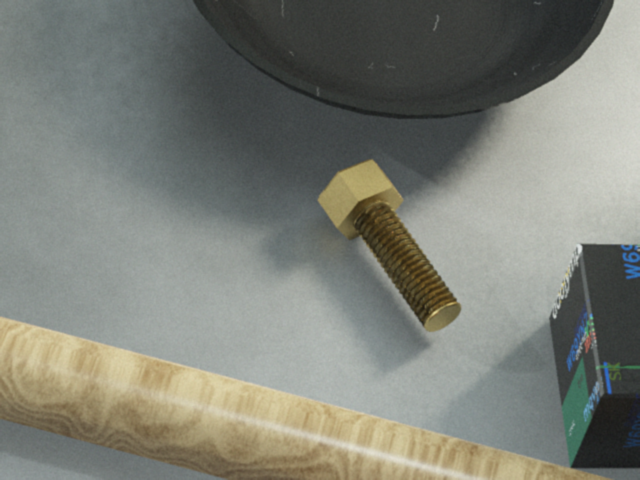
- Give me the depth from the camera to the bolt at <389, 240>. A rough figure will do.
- roughly 0.63 m
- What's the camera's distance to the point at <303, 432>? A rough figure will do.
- roughly 0.58 m
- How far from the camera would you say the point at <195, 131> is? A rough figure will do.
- roughly 0.66 m
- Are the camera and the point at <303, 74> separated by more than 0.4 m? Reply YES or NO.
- YES
